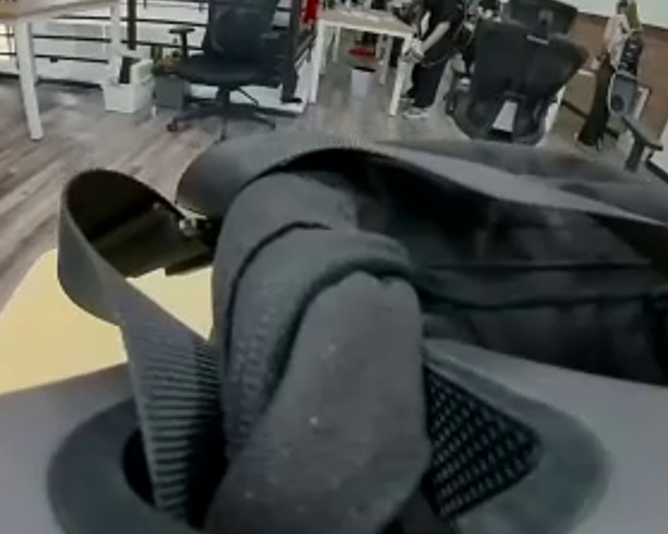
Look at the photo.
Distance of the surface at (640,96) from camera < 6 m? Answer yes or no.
Yes.
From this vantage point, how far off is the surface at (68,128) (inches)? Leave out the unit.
74.5
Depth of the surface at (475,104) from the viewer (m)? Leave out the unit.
1.689
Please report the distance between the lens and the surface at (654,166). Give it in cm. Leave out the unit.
294.6
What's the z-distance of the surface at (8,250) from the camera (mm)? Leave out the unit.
1141
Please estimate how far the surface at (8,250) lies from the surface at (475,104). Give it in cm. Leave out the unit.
224.6
